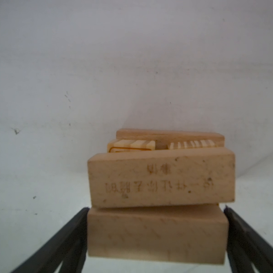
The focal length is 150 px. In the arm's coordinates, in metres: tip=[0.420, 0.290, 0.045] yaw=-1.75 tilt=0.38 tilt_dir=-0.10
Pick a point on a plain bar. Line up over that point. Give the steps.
Plain bar: pixel (156, 233)
Spot straight below the gripper: (154, 216)
Offset right in the picture ≈ 0.001 m
Offset up in the picture ≈ -0.002 m
Picture right, in the arm's axes = (cos(yaw), sin(yaw)) = (cos(-1.75), sin(-1.75)) = (-0.178, -0.984)
Picture up, in the arm's axes = (-sin(yaw), cos(yaw)) = (0.984, -0.178)
Move = offset right × picture right + offset up × picture up = 0.001 × (-0.178, -0.984) + (-0.002) × (0.984, -0.178) = (-0.002, -0.001) m
Goal = tip + move = (0.420, 0.290) + (-0.002, -0.001) = (0.418, 0.289) m
Length of the move = √((-0.002)² + (-0.001)²) = 0.002 m
Lined up before moving (within 0.02 m)? 0.002 < 0.02, so yes
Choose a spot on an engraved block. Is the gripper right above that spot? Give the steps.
Engraved block: pixel (161, 179)
Spot straight below the gripper: (154, 216)
Offset right in the picture ≈ 0.004 m
Offset up in the picture ≈ 0.027 m
Picture right, in the arm's axes = (cos(yaw), sin(yaw)) = (cos(-1.75), sin(-1.75)) = (-0.178, -0.984)
Picture up, in the arm's axes = (-sin(yaw), cos(yaw)) = (0.984, -0.178)
Move = offset right × picture right + offset up × picture up = 0.004 × (-0.178, -0.984) + 0.027 × (0.984, -0.178) = (0.026, -0.009) m
Goal = tip + move = (0.420, 0.290) + (0.026, -0.009) = (0.446, 0.281) m
Length of the move = √(0.026² + (-0.009)²) = 0.028 m
Lined up (within 0.02 m)? 0.028 ≥ 0.02, so no
